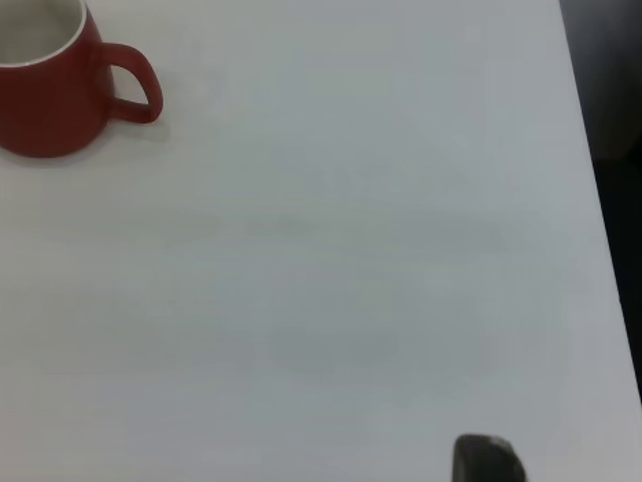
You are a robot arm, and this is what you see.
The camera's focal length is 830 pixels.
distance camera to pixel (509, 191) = 58.4 centimetres.
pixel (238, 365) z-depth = 50.1 centimetres.
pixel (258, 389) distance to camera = 49.5 centimetres.
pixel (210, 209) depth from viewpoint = 55.6 centimetres.
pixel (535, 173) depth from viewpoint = 59.4 centimetres.
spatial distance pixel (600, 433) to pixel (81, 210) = 35.2 centimetres.
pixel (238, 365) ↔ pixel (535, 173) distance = 25.3 centimetres.
